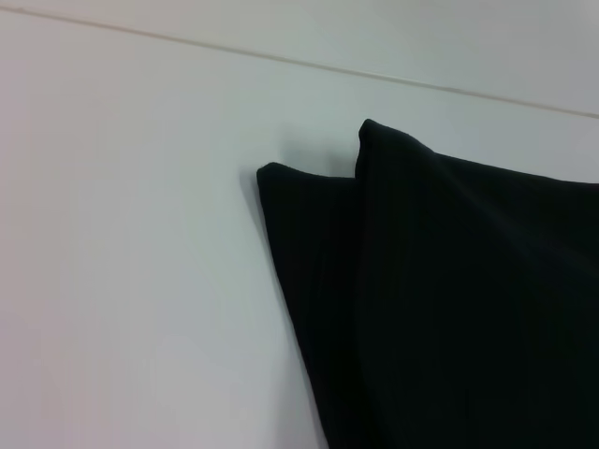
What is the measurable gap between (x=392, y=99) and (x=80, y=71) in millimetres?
190

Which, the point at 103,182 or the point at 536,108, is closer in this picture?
the point at 103,182

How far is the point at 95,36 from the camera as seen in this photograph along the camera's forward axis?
30.3 cm

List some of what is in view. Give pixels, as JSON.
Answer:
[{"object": "black shirt", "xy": [448, 298]}]

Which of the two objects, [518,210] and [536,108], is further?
[536,108]

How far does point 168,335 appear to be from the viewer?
0.215 metres

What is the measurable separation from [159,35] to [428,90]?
18.2cm

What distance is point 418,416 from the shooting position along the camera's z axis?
22.3 cm

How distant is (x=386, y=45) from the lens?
40.8 cm

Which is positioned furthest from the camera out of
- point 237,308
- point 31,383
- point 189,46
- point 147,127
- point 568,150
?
point 568,150

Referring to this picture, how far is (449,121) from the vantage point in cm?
37.9

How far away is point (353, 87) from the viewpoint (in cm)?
36.2

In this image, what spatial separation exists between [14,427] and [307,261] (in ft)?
0.426

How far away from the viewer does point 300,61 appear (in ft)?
1.166

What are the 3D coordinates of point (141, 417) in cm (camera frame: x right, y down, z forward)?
(-5.1, 6.4, 19.3)

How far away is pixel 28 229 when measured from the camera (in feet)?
0.725

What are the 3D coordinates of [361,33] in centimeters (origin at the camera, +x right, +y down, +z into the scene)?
(4.8, -13.8, 40.5)

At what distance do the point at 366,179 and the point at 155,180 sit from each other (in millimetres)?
104
